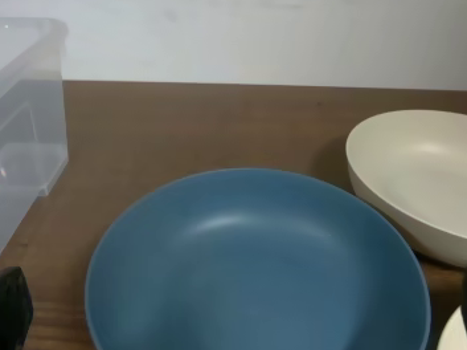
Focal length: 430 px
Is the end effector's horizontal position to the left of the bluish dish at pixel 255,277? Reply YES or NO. YES
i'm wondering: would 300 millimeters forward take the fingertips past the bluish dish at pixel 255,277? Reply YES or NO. YES
